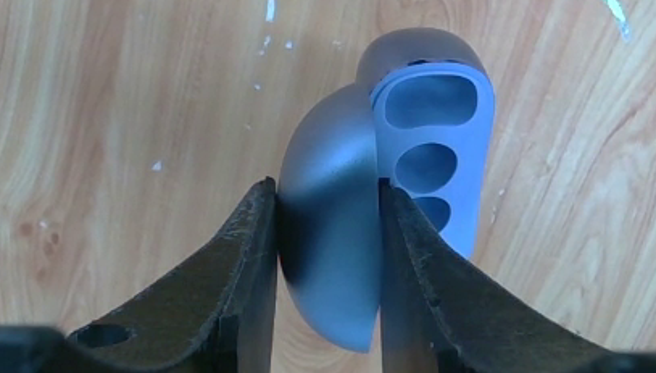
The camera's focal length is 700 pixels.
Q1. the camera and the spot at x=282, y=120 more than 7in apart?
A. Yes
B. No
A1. A. Yes

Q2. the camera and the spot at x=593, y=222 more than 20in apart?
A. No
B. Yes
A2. A. No

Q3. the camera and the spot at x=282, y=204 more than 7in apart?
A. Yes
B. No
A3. B. No

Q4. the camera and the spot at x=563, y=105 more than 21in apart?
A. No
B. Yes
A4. A. No

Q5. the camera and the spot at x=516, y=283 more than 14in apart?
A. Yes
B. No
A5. B. No

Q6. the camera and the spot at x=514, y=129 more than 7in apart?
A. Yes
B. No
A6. A. Yes

